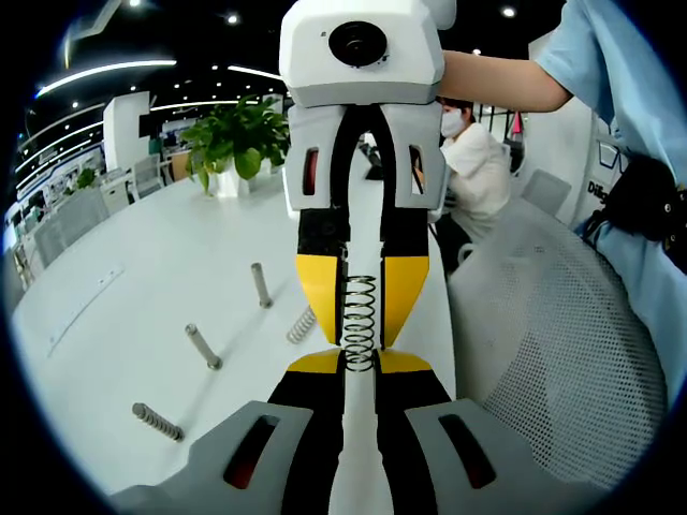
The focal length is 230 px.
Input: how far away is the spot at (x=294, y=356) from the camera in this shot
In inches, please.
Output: approximately 7.8 in
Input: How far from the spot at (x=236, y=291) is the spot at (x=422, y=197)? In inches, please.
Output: approximately 10.5 in
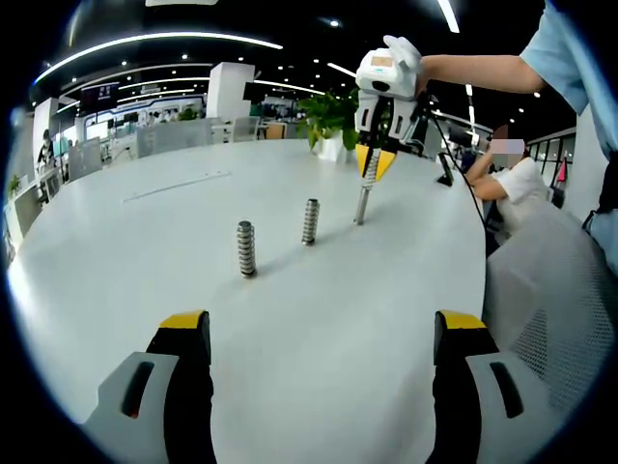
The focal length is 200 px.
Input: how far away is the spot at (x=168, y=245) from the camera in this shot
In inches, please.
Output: approximately 8.2 in
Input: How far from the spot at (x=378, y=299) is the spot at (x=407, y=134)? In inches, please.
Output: approximately 8.4 in
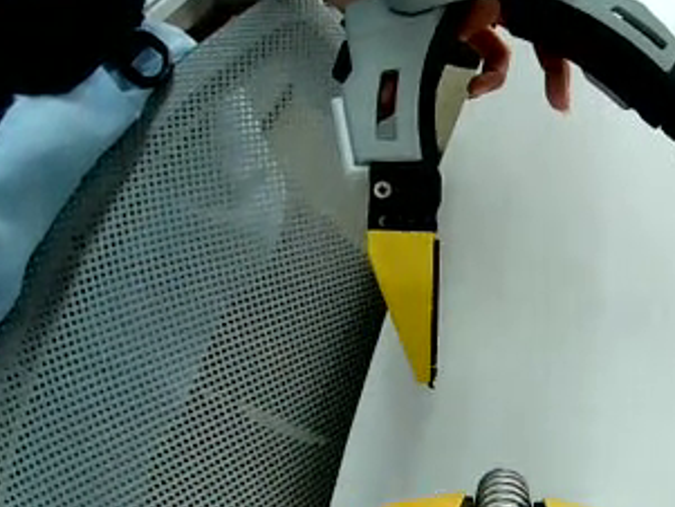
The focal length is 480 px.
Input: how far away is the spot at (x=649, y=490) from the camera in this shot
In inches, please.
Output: approximately 6.1 in
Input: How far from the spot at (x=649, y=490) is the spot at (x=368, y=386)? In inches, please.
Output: approximately 5.7 in
